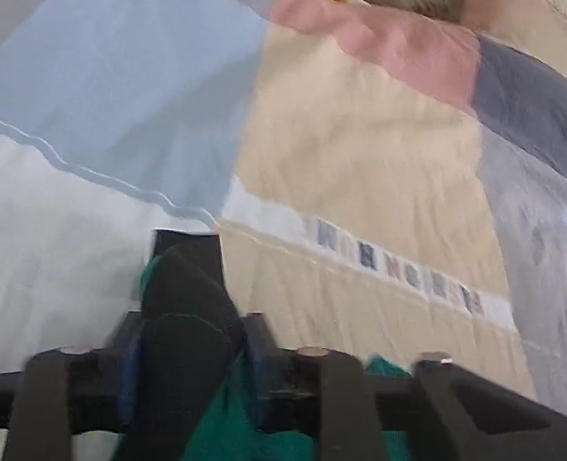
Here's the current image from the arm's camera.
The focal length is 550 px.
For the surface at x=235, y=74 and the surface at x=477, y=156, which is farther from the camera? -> The surface at x=477, y=156.
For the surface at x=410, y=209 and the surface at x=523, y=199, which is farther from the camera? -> The surface at x=523, y=199.
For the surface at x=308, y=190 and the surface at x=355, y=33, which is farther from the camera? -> The surface at x=355, y=33.
